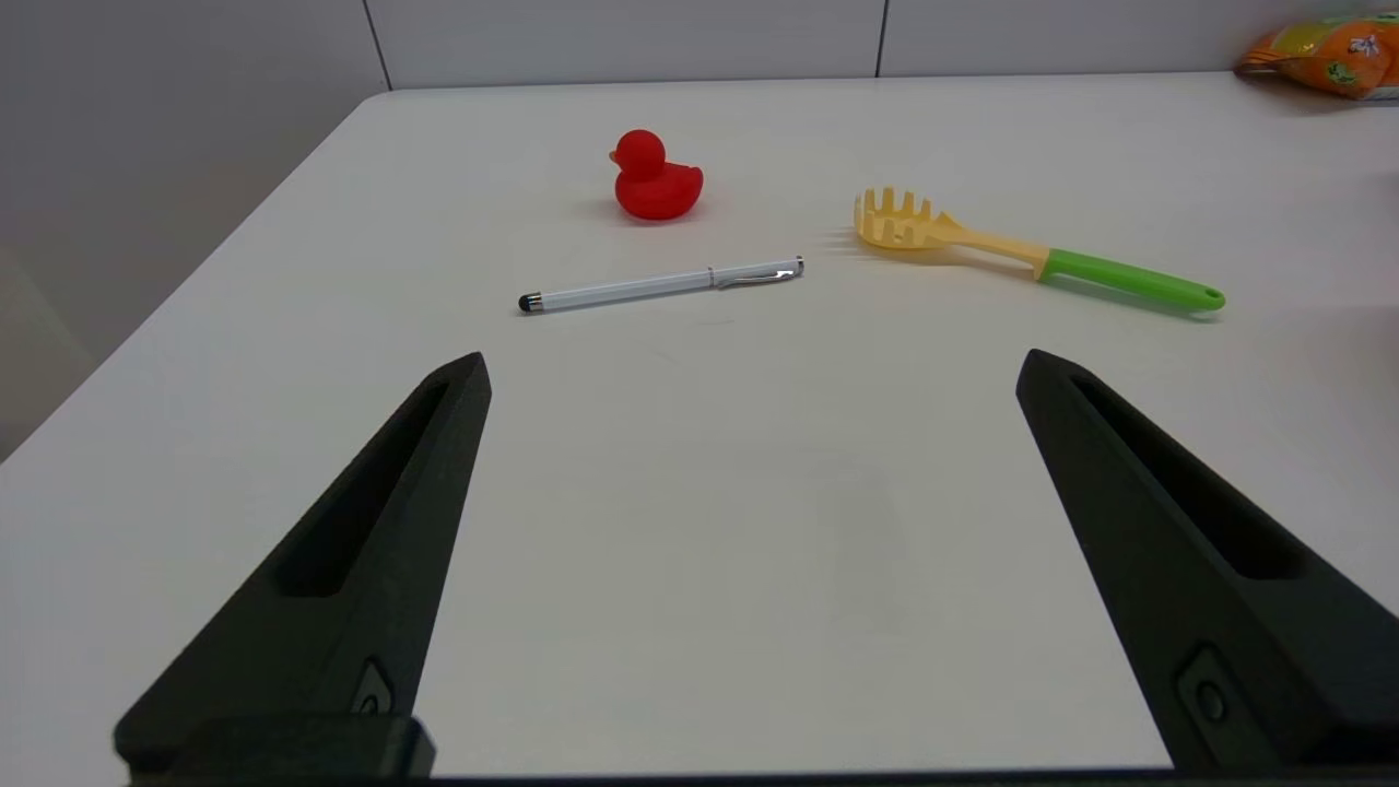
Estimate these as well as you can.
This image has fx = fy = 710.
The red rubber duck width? Just about 37 millimeters.
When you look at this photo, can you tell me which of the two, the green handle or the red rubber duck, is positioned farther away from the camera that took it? The red rubber duck, it's more distant.
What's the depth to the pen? 343 millimeters or so.
